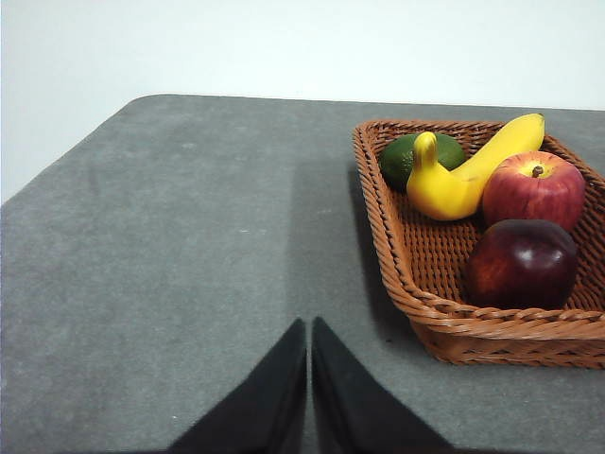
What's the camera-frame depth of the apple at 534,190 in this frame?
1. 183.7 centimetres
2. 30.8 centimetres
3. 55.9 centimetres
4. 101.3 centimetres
2.
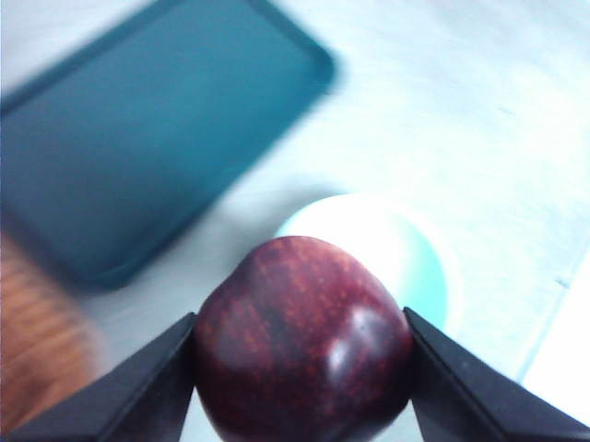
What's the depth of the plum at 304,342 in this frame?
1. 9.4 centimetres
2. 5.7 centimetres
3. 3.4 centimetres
1.
